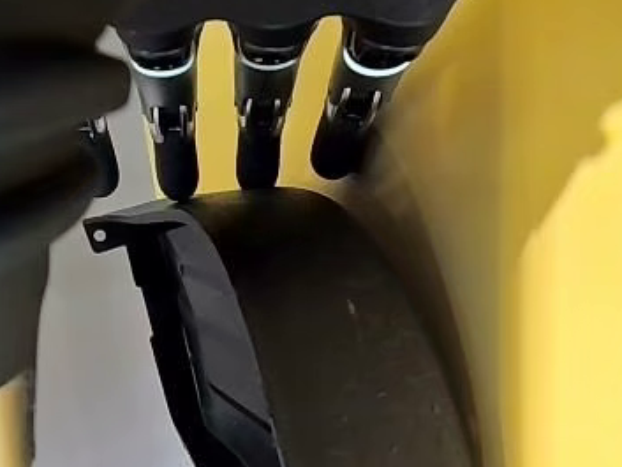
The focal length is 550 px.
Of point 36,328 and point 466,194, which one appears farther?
point 466,194

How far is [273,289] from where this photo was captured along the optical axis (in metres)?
0.118

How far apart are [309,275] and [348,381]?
0.080ft

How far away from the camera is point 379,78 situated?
12.6 centimetres

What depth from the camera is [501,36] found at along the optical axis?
0.391ft

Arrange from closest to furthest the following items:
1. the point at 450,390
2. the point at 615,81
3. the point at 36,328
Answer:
the point at 36,328 < the point at 615,81 < the point at 450,390

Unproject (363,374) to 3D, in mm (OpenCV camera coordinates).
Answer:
(11, 30, 119)

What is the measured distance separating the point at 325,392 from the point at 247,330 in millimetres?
20

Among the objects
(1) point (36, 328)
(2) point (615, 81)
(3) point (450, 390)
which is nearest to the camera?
(1) point (36, 328)

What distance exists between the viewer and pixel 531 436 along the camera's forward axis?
5.30 inches

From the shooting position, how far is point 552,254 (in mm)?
120

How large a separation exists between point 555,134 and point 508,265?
0.097 ft

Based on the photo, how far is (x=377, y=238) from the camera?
0.167m

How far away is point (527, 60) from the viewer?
0.378 ft

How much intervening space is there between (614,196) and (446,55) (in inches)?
1.84

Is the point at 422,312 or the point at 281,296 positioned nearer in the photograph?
the point at 281,296

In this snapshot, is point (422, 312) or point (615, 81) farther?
point (422, 312)

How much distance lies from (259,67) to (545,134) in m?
0.063

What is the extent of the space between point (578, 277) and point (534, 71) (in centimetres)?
4.0

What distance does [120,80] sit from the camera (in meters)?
0.061

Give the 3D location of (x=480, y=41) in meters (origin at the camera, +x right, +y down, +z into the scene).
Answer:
(0.033, -0.038, 0.123)

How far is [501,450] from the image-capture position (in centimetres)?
14.3

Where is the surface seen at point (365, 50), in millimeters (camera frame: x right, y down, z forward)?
(10, -36, 117)
